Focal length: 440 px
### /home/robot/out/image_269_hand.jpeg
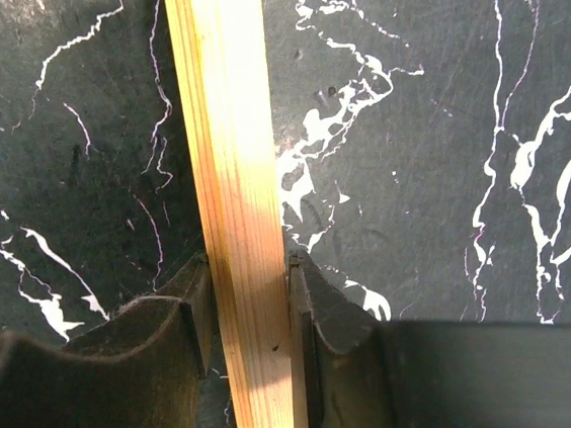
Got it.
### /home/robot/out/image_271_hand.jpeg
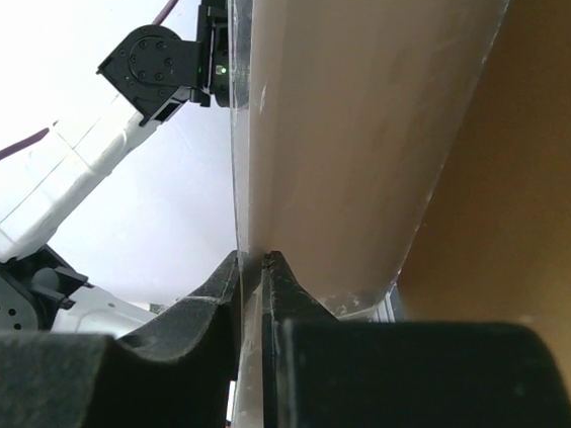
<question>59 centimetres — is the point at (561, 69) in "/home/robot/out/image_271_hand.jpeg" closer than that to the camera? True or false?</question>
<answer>True</answer>
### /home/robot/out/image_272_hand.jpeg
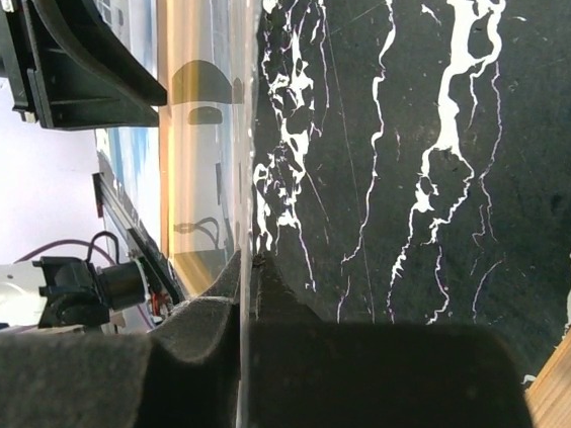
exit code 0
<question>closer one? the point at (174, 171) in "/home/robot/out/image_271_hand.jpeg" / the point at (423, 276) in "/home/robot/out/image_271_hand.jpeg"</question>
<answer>The point at (423, 276) in "/home/robot/out/image_271_hand.jpeg"</answer>
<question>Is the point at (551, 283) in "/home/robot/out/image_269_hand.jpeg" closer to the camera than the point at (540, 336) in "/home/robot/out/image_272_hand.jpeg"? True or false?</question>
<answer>False</answer>
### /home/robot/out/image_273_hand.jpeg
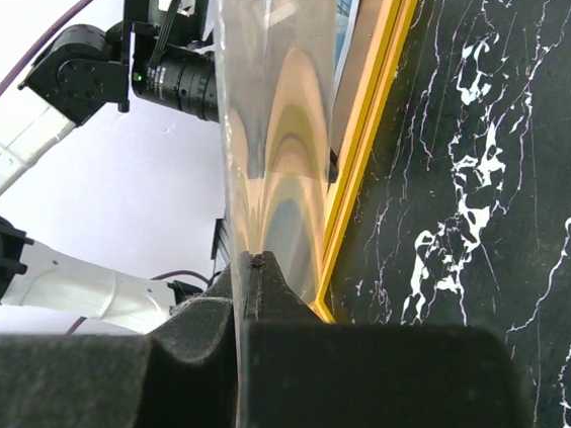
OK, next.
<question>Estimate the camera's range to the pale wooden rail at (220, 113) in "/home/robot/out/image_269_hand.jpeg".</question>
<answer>About 11.2 centimetres</answer>
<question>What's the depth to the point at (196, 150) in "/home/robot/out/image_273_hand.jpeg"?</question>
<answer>About 83.4 centimetres</answer>
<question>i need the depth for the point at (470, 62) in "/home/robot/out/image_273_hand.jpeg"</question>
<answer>About 29.2 centimetres</answer>
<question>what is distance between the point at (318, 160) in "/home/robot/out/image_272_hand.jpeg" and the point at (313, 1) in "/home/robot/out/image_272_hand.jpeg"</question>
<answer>About 8.0 centimetres</answer>
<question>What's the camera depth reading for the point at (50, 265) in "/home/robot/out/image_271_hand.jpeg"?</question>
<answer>About 42.0 centimetres</answer>
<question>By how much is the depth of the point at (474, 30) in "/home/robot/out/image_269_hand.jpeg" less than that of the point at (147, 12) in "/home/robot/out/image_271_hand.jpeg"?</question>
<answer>33.4 centimetres</answer>
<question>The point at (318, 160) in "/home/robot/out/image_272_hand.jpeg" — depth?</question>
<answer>About 23.9 centimetres</answer>
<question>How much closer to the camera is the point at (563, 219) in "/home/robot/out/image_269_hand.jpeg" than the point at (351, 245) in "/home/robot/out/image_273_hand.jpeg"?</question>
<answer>20.9 centimetres</answer>
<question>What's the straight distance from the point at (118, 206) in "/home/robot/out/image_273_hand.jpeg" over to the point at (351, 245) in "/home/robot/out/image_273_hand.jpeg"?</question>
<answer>About 55.7 centimetres</answer>
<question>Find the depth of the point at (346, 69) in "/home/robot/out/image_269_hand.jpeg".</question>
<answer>About 14.8 centimetres</answer>
